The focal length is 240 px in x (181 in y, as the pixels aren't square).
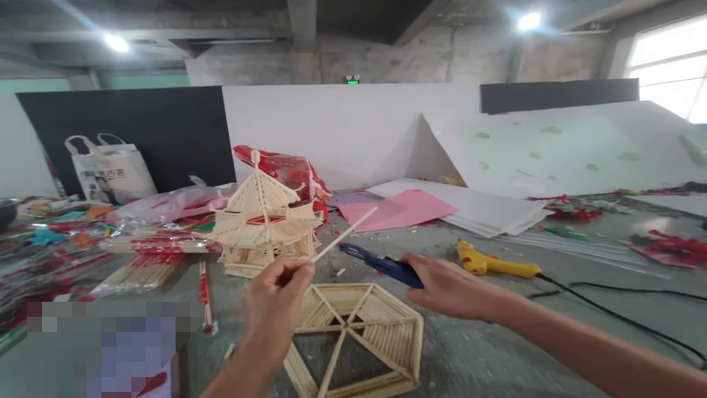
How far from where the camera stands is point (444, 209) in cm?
70.6

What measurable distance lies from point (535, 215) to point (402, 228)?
1.251 ft

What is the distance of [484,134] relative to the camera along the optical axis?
3.362ft

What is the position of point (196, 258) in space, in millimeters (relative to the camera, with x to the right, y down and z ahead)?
(-336, 165, 493)

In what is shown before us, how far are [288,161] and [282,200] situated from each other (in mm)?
466

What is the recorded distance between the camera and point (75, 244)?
0.55m

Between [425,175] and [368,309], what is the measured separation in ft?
2.84

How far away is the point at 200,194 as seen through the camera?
2.657 feet

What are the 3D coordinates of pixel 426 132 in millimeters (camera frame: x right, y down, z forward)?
(316, -395, 1039)

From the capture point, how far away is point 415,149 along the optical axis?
108.2 cm

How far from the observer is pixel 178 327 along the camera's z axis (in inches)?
13.01

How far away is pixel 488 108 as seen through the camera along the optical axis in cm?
110.7

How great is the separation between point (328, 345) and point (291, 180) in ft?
1.81

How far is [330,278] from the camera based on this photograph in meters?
0.44

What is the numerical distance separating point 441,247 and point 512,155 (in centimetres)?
73.2

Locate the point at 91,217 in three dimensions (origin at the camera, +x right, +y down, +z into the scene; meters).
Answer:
(-0.841, 0.078, 0.687)

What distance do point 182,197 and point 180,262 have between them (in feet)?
1.19

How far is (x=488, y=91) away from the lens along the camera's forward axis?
3.506ft
